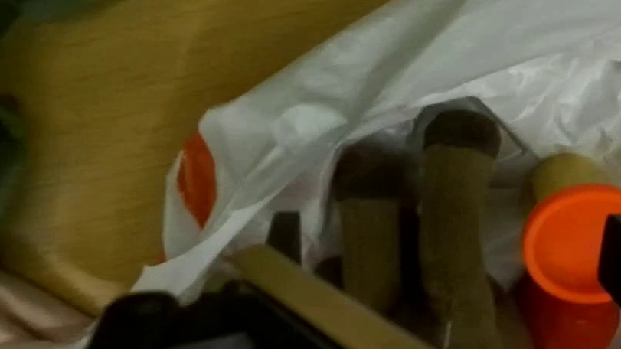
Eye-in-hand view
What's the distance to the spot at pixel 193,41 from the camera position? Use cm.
22.7
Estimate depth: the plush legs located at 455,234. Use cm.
21.9
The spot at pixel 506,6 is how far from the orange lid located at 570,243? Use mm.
100
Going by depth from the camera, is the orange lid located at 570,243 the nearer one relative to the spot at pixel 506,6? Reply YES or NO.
NO
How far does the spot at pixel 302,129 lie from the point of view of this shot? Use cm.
21.2
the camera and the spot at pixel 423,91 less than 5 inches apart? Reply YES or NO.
NO
